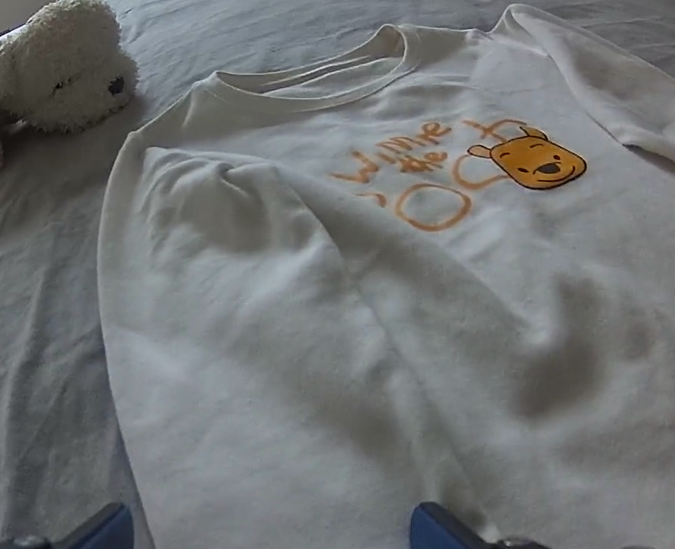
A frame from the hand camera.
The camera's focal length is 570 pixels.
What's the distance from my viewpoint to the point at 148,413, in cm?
Approximately 19.3 centimeters.
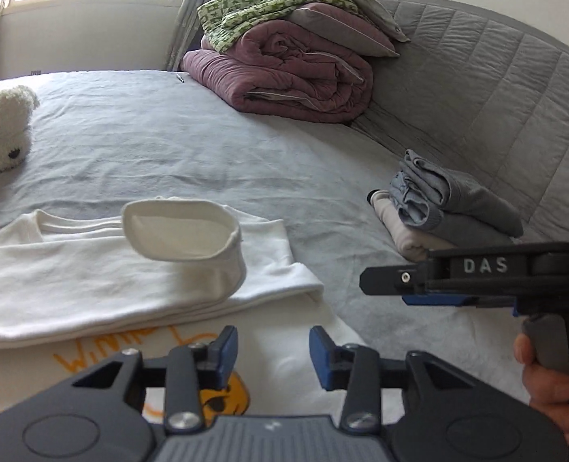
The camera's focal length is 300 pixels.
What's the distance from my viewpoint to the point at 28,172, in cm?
Approximately 29.8 centimeters.
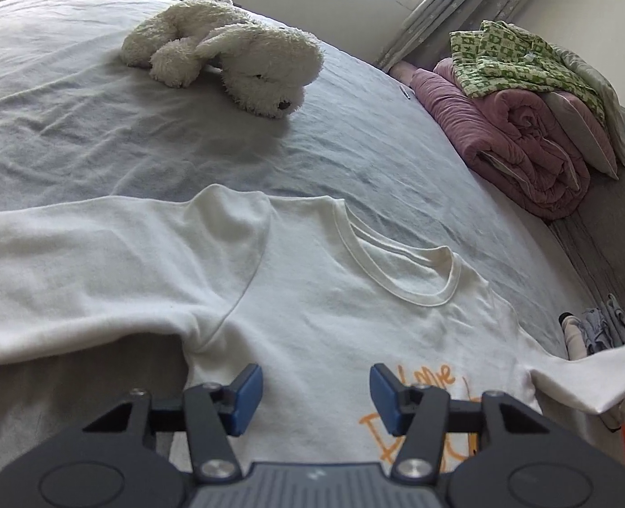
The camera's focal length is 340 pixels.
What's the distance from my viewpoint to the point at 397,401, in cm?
Approximately 9.8 centimeters.
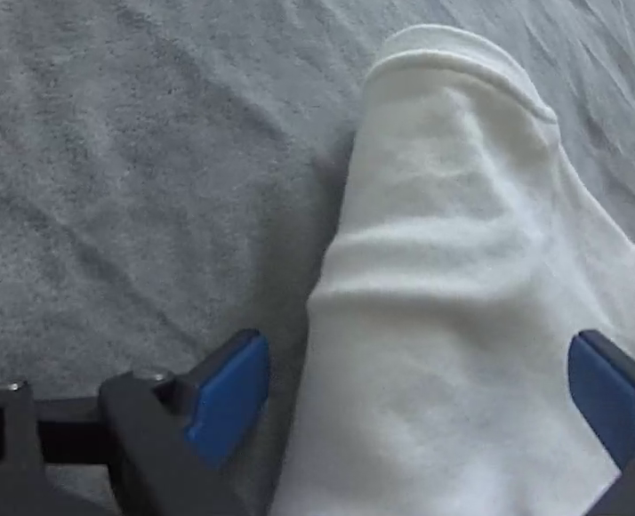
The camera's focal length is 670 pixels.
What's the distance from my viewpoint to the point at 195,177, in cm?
Approximately 14.7 centimeters.
